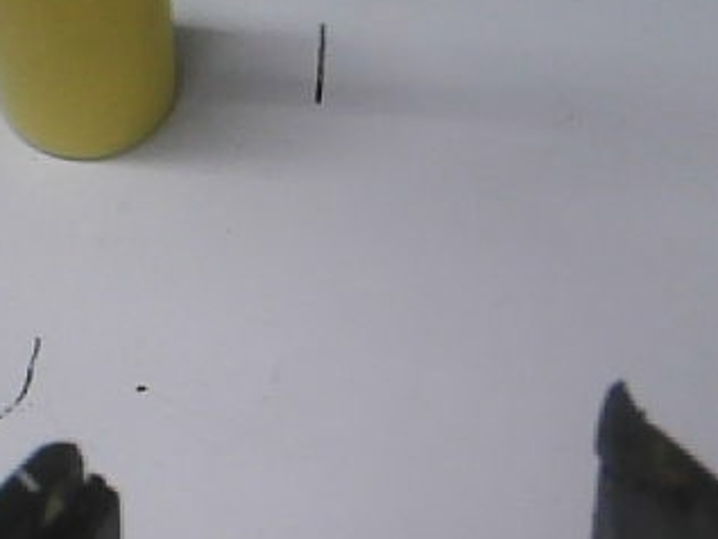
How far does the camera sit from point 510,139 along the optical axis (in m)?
0.409

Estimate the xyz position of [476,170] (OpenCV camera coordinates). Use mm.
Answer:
(42, -36, 401)

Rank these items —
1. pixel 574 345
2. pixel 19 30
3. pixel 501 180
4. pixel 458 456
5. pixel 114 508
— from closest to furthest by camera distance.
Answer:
pixel 114 508 < pixel 19 30 < pixel 458 456 < pixel 574 345 < pixel 501 180

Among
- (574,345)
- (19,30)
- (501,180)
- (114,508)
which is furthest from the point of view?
(501,180)

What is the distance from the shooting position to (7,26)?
325 millimetres

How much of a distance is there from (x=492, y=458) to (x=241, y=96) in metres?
0.158

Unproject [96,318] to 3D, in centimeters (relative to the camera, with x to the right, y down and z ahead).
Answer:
(-8.4, 1.5, 35.5)

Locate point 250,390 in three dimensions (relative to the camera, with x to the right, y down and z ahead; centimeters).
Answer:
(-3.4, 3.8, 35.0)

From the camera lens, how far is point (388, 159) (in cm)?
39.9

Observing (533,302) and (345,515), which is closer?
(345,515)

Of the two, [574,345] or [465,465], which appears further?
[574,345]

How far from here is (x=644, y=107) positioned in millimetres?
424

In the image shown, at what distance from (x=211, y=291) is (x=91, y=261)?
0.134 ft

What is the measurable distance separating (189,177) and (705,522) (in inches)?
12.23

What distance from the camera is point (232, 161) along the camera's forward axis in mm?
391

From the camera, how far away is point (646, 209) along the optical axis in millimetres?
400

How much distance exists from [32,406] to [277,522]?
3.23 inches

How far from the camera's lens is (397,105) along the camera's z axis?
1.349 ft

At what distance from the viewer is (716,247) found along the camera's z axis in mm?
396

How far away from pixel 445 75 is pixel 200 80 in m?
0.092

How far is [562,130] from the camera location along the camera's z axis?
1.358 ft

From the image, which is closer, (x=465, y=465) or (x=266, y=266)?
(x=465, y=465)
